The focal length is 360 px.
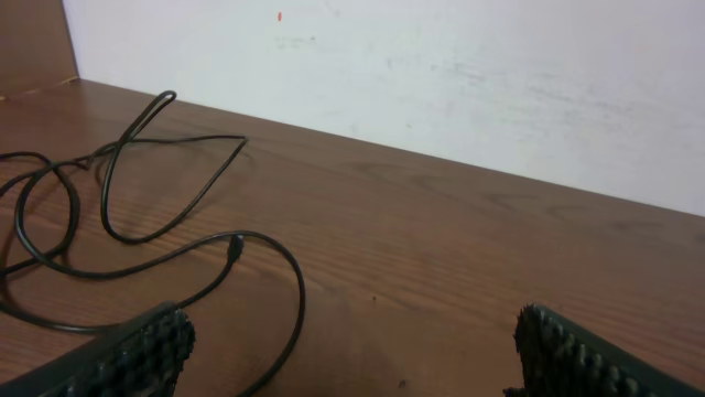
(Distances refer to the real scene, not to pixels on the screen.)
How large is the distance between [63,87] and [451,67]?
62.6 centimetres

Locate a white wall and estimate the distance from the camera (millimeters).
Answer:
(442, 66), 544 millimeters

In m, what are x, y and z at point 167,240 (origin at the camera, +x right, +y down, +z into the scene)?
(-0.177, 0.039, 0.335)

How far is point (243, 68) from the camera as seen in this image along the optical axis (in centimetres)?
58.1

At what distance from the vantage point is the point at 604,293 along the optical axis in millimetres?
386

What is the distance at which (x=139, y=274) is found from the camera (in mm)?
297

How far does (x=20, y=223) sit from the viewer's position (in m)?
0.307

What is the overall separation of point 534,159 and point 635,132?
0.491ft

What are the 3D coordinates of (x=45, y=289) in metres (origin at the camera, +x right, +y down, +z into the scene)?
(-0.236, 0.069, 0.270)

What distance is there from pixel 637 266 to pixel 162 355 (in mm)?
538

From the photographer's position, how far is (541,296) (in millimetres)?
366

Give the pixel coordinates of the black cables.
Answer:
(164, 227)

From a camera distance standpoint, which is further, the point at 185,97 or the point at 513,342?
the point at 185,97

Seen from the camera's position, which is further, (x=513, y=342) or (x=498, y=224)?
(x=498, y=224)

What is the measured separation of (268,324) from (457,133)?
1.456 feet

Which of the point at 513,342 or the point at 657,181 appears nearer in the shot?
the point at 513,342

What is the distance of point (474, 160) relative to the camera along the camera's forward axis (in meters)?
0.612

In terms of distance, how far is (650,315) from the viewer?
14.60 inches

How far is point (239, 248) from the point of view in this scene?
34.4 cm
